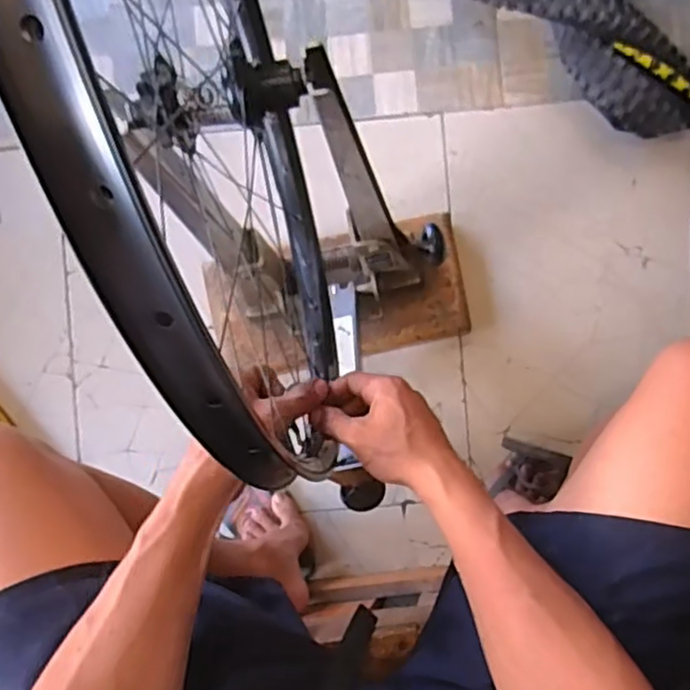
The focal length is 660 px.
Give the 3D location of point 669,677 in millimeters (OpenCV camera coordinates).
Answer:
(227, 232, 399)

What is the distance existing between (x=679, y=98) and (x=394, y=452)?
773 mm

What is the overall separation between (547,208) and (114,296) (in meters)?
0.859

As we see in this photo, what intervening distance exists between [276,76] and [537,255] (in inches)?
23.79

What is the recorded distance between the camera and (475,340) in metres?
1.017

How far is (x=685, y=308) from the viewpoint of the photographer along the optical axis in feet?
3.137

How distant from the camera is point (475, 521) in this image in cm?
43.7

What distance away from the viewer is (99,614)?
412 mm

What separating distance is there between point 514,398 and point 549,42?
0.552 metres

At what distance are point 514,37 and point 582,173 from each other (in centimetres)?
23.6

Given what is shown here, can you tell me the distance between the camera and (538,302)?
1012 mm

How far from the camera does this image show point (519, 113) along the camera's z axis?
3.534ft

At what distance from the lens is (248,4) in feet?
2.595

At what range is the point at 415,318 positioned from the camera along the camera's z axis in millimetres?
995

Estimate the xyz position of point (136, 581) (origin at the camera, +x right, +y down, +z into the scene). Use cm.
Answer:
(-12.8, 15.4, 42.4)

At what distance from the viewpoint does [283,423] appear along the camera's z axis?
1.700 feet

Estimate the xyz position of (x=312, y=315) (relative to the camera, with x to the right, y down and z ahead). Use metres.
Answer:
(-0.028, -0.024, 0.783)
